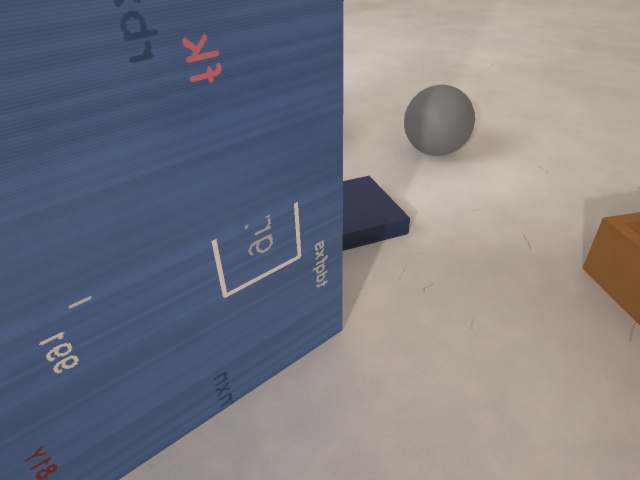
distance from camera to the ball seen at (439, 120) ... 269 millimetres
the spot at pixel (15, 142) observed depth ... 81 millimetres
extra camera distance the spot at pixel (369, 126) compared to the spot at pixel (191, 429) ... 190 millimetres
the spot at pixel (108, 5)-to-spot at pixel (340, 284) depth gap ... 85 millimetres
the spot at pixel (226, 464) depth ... 141 millimetres
